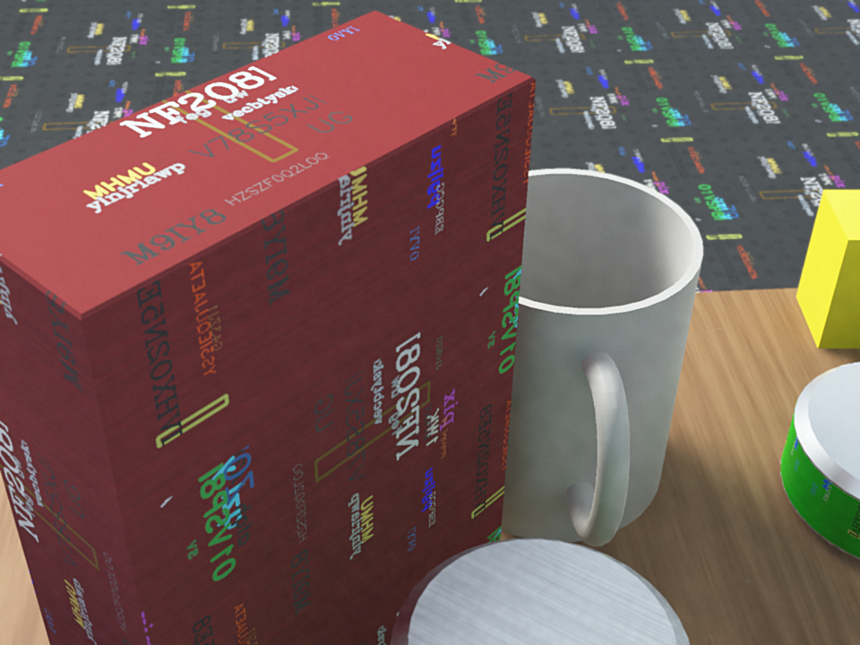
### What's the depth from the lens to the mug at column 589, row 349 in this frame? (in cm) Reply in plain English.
About 39.0cm from the camera.

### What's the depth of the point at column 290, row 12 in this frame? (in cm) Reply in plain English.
About 300.9cm from the camera.

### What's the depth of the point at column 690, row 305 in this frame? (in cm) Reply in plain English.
About 40.8cm from the camera.

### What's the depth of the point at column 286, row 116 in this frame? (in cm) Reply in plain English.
About 29.8cm from the camera.

